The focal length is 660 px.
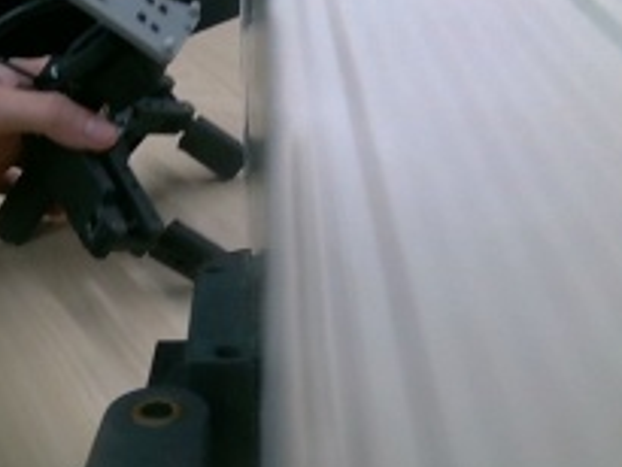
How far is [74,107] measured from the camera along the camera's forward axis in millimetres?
286

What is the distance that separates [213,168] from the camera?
403 millimetres

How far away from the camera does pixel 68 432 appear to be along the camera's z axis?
0.889ft

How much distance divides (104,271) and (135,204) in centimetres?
6.8

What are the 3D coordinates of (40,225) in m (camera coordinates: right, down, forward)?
(-0.166, -0.005, 0.390)

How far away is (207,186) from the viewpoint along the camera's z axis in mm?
408

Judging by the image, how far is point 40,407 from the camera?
11.12 inches

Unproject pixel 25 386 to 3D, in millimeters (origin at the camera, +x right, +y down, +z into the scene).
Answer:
(-133, 71, 292)

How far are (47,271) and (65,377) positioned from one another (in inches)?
3.28

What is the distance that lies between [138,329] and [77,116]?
0.105 m

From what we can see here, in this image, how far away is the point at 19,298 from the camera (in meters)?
0.340

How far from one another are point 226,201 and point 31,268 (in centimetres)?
11.8

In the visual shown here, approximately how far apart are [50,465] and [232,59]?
14.92 inches

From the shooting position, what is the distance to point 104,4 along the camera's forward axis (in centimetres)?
27.6

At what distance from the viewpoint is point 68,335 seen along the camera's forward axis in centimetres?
31.7

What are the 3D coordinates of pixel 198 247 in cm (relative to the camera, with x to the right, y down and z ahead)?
(-5.4, 0.7, 31.3)

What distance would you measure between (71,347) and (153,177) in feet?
0.479

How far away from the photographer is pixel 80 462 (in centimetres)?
25.9
